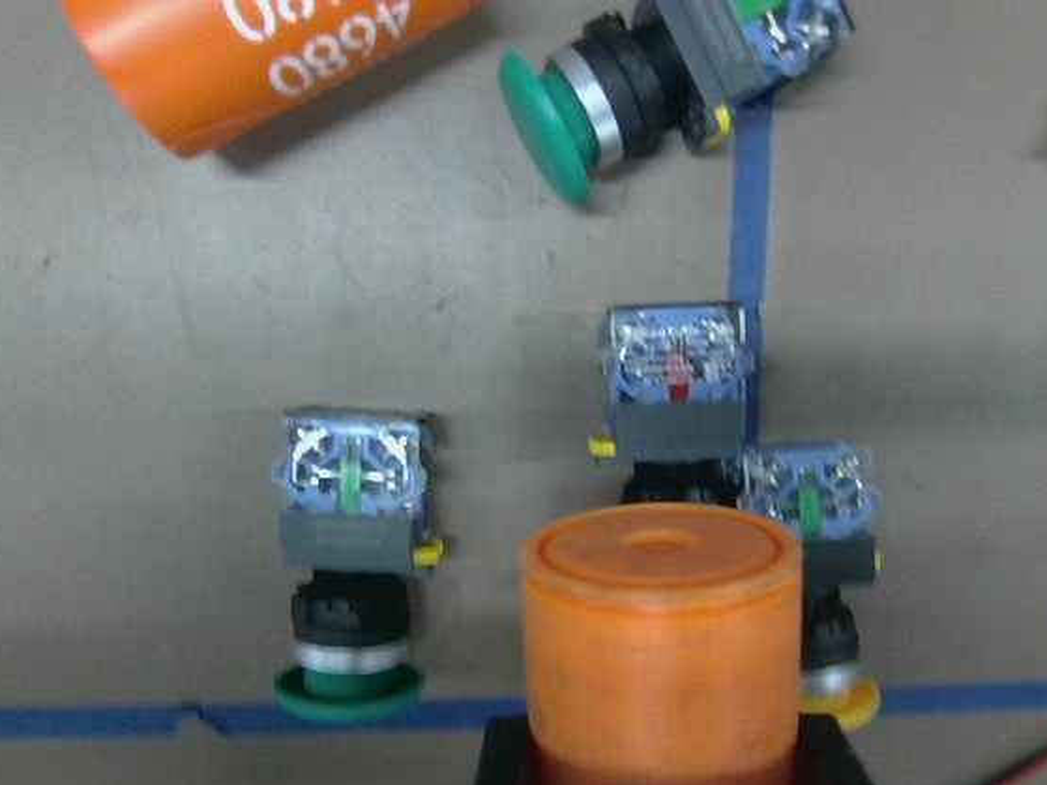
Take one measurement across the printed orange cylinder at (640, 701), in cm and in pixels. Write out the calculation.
True size ≈ 4.3 cm
Edges: (529, 701), (796, 701)
Size in pixels = 796 − 529 = 267 px
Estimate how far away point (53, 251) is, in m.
0.226
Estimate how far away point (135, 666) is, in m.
0.246
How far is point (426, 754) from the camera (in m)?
0.257
